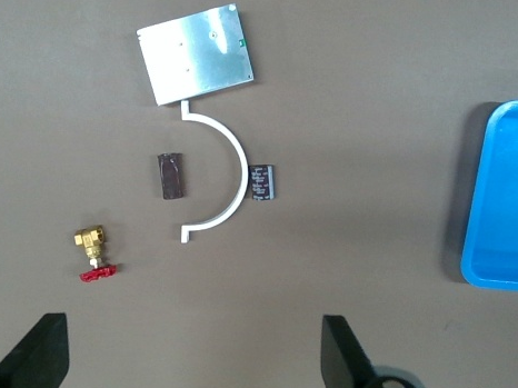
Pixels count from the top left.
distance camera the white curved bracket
57.9 centimeters.

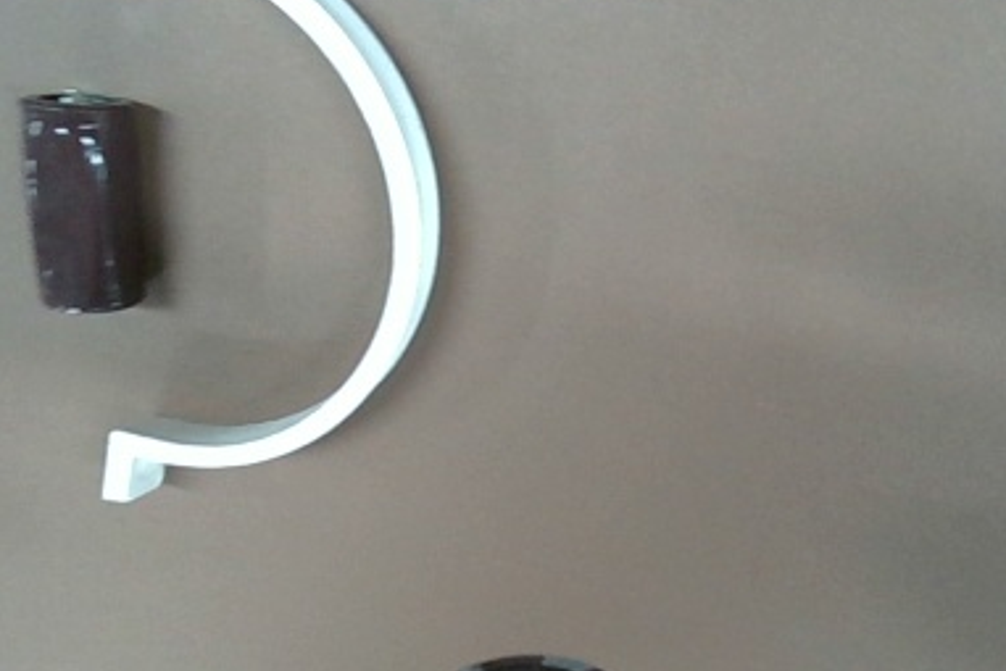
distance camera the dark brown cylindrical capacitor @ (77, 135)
29.1 centimeters.

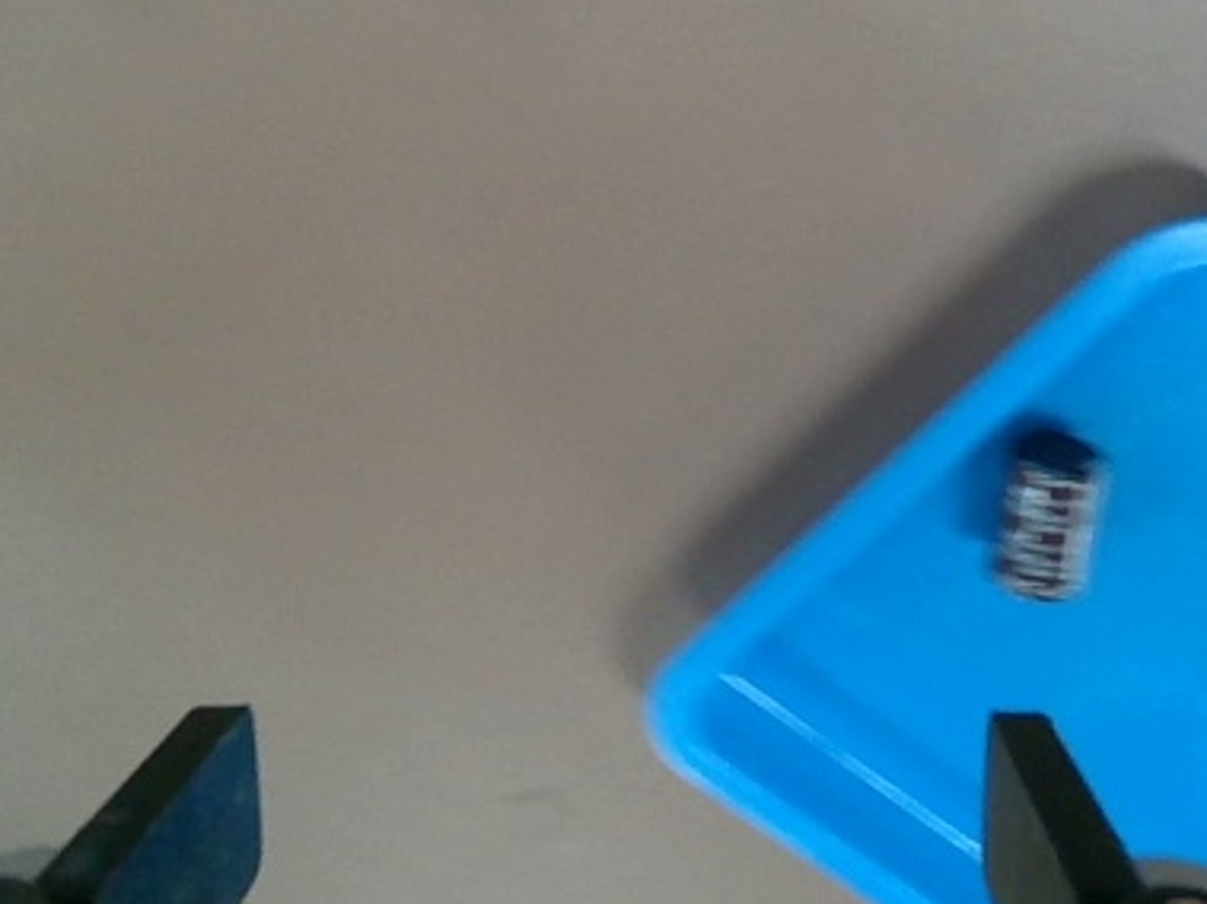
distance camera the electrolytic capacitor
37.0 centimeters.

